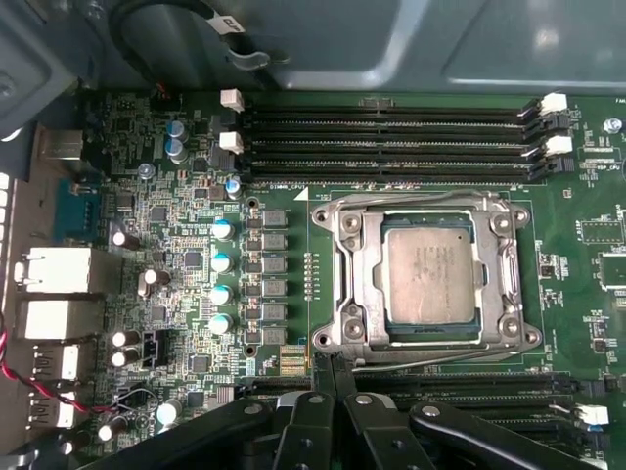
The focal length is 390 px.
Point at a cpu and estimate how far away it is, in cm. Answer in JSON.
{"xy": [432, 279], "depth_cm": 17.2}
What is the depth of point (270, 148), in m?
0.182
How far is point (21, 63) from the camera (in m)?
0.117
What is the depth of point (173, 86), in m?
0.188
